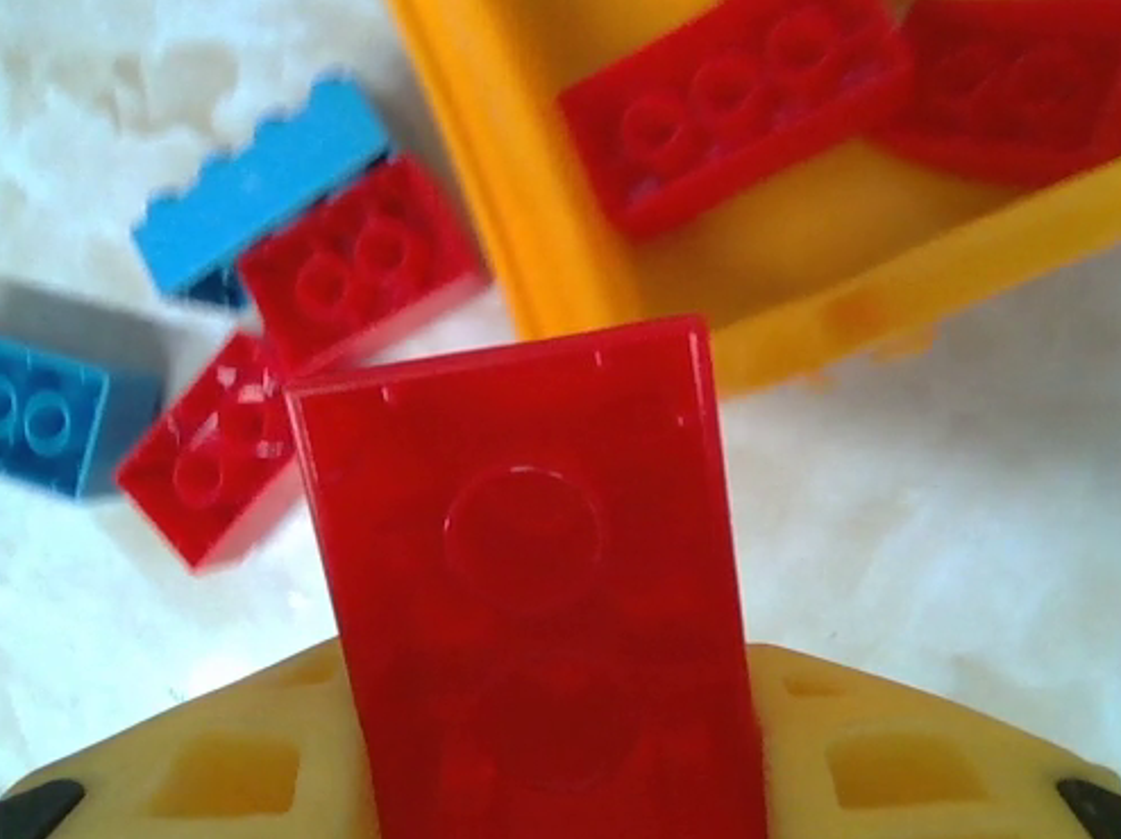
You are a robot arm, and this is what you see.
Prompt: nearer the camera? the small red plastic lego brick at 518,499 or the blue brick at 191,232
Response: the small red plastic lego brick

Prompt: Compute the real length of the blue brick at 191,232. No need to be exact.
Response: roughly 6 centimeters

